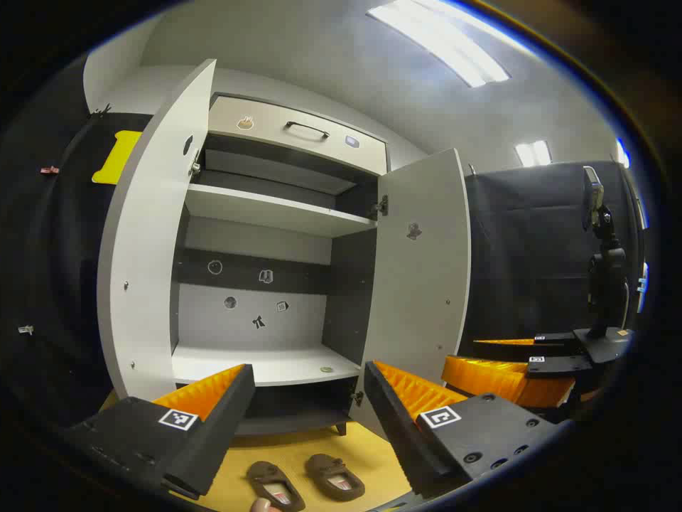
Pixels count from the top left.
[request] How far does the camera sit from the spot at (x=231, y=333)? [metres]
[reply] 0.630 m or so.
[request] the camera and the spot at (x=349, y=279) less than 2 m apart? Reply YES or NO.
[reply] YES.
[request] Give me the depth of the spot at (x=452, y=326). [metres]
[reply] The camera is 0.360 m from the spot at (x=452, y=326).
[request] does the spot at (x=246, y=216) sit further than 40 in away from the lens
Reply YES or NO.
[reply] NO.
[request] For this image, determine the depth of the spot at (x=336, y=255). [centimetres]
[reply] Looks like 79.5 cm.
